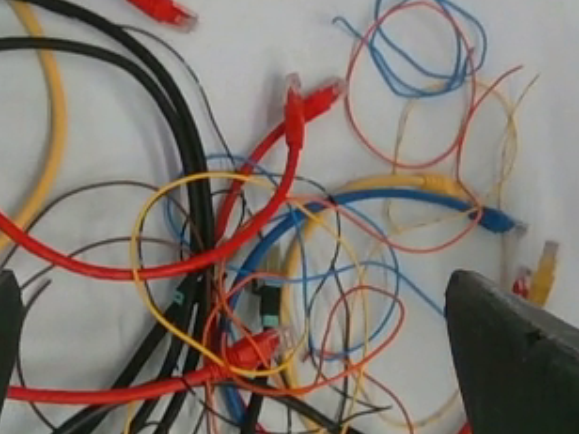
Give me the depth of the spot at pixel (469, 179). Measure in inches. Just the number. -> 18.9
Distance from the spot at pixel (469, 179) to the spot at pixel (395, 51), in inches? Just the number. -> 3.7
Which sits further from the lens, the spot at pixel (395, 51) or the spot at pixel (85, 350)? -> spot at pixel (395, 51)
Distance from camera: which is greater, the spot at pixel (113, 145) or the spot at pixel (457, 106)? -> spot at pixel (457, 106)
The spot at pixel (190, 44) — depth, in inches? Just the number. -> 15.4
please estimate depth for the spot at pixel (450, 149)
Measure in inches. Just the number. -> 18.7
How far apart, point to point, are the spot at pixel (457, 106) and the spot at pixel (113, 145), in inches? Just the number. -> 9.2
